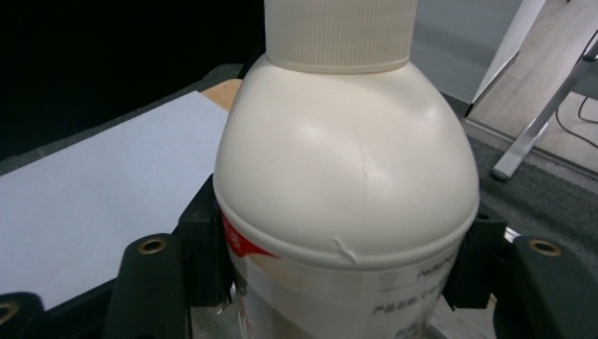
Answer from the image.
[request] Does pixel (488,40) or the cream bottle @ (346,170) sit farther from the camera?
[reply] Pixel (488,40)
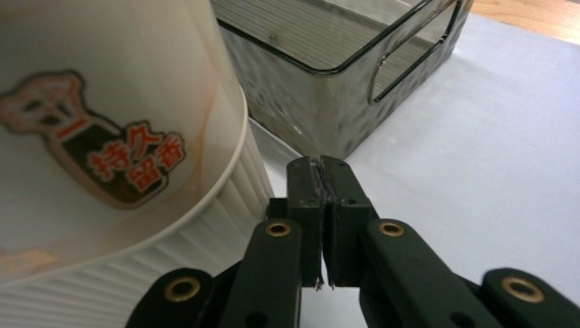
[request] Does pixel (554,313) or pixel (386,67) sit farther from the camera?
[reply] Pixel (386,67)
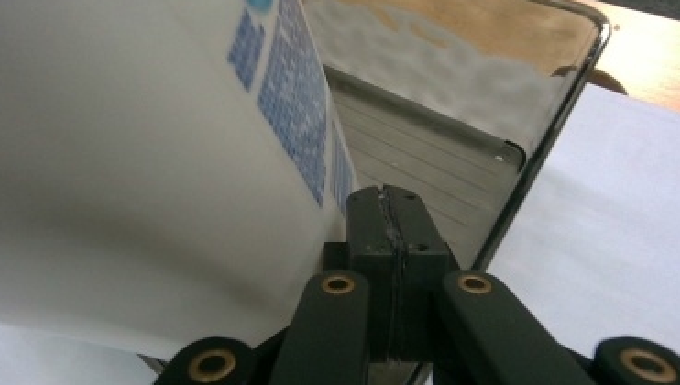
[request] Does pixel (647,4) or pixel (618,219) sit farther from the camera?
[reply] Pixel (647,4)
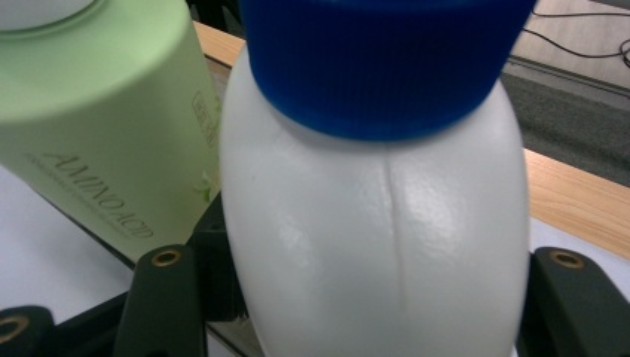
[request] Does pixel (612,210) or pixel (70,82) sit farther from the camera?
[reply] Pixel (612,210)
